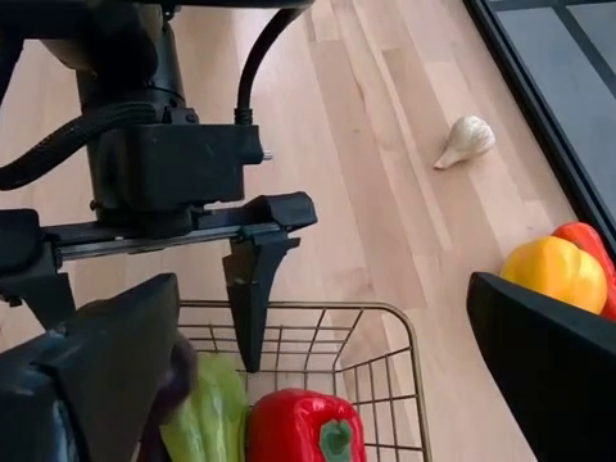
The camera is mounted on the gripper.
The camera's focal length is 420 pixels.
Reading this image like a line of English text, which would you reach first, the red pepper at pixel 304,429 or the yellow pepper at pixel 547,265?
The red pepper.
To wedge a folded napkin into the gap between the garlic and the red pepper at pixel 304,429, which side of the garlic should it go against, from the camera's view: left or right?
Left.
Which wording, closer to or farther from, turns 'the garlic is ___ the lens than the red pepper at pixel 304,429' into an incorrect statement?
Closer to.
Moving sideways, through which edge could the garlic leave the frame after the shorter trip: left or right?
Right.
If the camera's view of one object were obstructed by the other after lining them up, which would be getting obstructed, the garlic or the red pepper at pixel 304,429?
The garlic.
